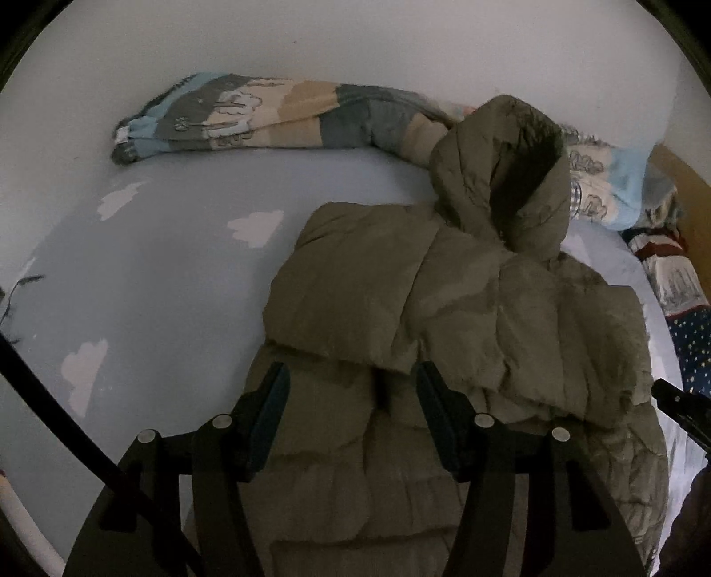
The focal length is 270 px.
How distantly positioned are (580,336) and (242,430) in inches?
10.81

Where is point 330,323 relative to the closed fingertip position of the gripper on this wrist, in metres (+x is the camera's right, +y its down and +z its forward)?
(-0.015, -0.016, 0.061)

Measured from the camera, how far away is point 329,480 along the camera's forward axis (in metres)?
0.148

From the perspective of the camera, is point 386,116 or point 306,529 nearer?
point 306,529

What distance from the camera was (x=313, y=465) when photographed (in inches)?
6.03

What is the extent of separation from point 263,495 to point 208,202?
1.381ft

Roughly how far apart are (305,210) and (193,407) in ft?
0.985

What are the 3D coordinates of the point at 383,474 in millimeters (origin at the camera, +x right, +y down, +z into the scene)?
(20, 117, 153)

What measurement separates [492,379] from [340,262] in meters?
0.147

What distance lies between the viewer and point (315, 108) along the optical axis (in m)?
0.465

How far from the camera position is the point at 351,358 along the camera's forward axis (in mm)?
188

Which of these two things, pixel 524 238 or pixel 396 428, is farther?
pixel 524 238

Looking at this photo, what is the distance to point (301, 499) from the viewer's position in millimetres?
137

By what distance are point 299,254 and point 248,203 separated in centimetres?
21.7

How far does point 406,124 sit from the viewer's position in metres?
0.464

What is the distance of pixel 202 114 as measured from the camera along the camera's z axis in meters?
0.472

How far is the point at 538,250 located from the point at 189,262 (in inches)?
18.70

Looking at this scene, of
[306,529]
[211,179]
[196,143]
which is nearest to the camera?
[306,529]

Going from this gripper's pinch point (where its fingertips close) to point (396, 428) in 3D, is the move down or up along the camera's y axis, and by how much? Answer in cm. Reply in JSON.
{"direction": "down", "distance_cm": 5.5}

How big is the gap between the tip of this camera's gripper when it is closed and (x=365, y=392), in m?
0.068

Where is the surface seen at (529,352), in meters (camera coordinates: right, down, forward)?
(0.132, 0.041, 0.171)

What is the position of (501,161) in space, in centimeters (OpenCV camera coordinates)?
(27.2, -24.8, 40.2)

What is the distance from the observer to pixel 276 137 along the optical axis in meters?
0.498

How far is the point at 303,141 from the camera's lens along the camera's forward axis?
0.506 metres

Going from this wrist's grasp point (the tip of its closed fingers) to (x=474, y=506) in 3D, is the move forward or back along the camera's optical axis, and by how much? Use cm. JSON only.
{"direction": "back", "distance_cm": 8.6}

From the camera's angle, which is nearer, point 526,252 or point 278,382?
point 278,382

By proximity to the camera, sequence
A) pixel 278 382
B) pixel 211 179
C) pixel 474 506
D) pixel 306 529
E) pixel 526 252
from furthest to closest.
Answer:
1. pixel 211 179
2. pixel 526 252
3. pixel 306 529
4. pixel 278 382
5. pixel 474 506
